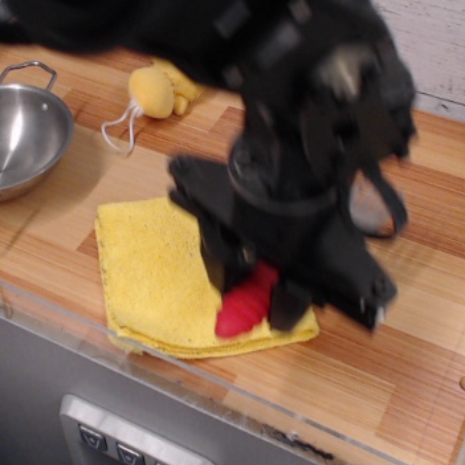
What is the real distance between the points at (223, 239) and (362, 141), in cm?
10.3
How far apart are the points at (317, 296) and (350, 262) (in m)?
0.020
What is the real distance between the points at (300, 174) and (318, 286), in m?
0.073
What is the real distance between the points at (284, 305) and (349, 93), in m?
0.134
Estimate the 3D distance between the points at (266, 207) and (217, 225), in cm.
6.4
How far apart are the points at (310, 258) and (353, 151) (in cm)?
7.2
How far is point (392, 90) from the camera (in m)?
0.243
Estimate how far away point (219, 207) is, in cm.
31.2
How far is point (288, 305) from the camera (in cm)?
32.1
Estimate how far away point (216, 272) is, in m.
0.345
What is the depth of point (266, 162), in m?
0.258
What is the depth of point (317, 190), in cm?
26.4
